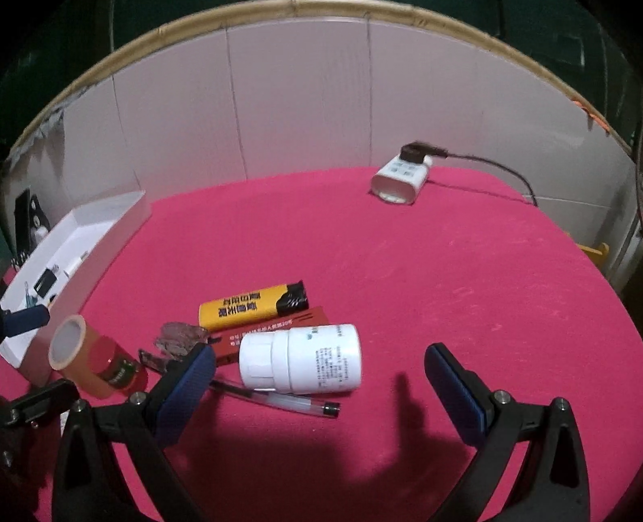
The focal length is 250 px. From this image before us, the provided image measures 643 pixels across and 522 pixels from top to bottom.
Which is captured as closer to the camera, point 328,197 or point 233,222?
point 233,222

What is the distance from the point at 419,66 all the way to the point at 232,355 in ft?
1.417

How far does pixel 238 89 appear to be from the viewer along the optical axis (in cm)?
27.4

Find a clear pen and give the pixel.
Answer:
(278, 399)

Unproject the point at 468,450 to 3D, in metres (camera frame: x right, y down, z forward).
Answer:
(0.083, 0.104, 0.090)

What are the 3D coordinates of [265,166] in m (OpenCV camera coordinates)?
(-0.085, -0.145, 0.356)

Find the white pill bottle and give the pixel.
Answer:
[300, 363]

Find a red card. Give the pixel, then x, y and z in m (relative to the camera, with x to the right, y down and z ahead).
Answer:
(231, 346), at (-0.056, 0.053, 0.141)

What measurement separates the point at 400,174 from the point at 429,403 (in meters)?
0.249

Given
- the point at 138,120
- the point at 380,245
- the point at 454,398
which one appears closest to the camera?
the point at 454,398

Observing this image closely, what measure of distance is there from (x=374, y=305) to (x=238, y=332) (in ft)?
0.317

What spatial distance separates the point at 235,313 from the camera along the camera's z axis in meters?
0.161

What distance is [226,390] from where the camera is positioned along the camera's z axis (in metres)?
0.126

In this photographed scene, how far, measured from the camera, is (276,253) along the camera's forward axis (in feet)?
0.734

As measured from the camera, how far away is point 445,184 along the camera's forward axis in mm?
322

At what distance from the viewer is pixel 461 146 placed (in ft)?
1.187

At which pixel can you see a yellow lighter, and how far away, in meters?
(252, 307), 0.163 meters

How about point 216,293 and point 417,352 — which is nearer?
point 417,352

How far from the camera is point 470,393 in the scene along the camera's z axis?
66mm

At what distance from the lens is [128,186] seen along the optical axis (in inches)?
12.84

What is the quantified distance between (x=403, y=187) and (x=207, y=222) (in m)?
0.236
